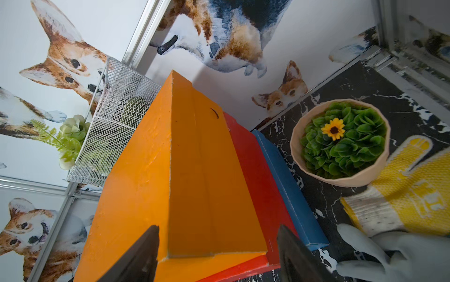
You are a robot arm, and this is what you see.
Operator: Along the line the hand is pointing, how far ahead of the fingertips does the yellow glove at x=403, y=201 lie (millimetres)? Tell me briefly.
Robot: Around 123 mm forward.
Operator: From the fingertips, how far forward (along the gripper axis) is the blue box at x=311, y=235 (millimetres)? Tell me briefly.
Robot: Around 112 mm forward.
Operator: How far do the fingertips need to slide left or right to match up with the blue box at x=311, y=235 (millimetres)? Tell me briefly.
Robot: Looks like 157 mm right.
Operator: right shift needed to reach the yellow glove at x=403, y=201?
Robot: Yes
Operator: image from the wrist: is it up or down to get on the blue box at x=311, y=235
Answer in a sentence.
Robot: It's down.
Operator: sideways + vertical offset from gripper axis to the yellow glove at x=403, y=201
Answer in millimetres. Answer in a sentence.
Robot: The gripper should go 290 mm right and 98 mm down.
